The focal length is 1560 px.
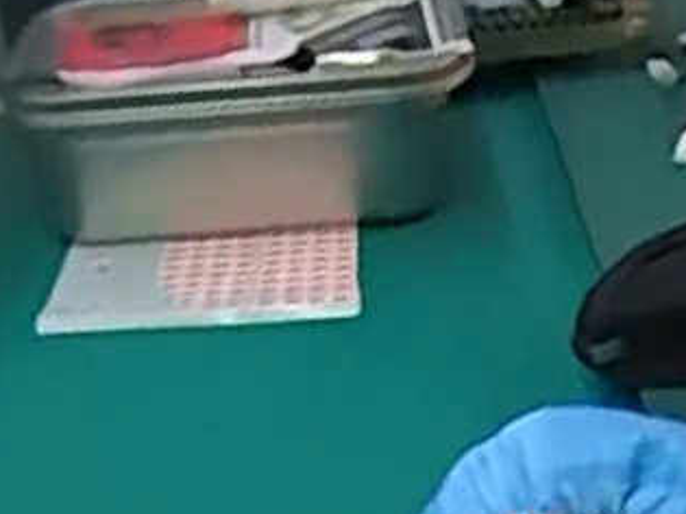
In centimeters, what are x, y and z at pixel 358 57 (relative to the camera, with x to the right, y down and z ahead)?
(0.8, -10.5, 82.2)

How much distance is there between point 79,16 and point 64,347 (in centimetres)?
26.8

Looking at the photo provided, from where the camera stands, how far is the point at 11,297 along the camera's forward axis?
0.823 metres

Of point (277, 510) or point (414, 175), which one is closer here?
point (277, 510)

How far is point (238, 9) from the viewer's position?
89.1cm

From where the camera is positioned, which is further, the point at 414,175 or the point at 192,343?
the point at 414,175

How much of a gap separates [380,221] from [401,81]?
7.8cm

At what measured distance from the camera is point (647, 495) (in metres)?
0.339

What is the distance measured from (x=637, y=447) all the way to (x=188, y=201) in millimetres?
498

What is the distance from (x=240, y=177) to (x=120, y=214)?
0.066 m

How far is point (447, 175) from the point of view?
86.1 centimetres

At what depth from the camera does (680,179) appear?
848 millimetres

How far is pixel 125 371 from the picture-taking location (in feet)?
2.364

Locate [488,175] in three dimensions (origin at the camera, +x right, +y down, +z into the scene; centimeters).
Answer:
(8.1, -4.5, 86.7)

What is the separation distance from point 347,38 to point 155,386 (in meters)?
0.241

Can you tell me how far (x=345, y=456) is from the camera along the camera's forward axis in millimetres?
765

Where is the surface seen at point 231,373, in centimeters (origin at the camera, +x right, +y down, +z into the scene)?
(-5.2, 5.4, 72.7)

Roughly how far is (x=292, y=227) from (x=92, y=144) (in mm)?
118

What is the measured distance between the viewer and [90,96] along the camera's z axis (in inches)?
30.57

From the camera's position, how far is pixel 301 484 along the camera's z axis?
0.760m
